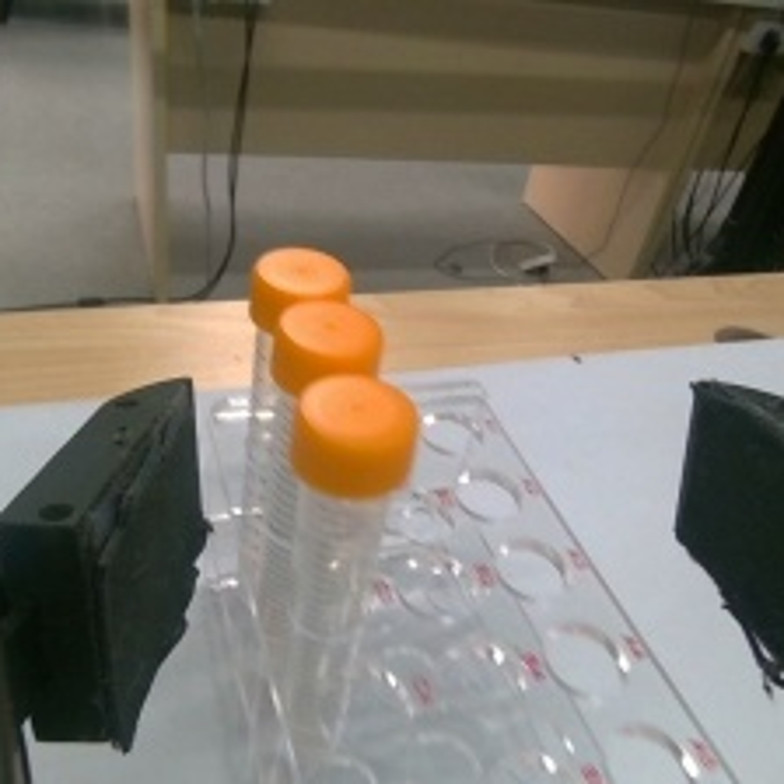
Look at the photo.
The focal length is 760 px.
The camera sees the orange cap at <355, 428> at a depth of 121 mm.
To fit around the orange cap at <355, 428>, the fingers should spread 19 mm.
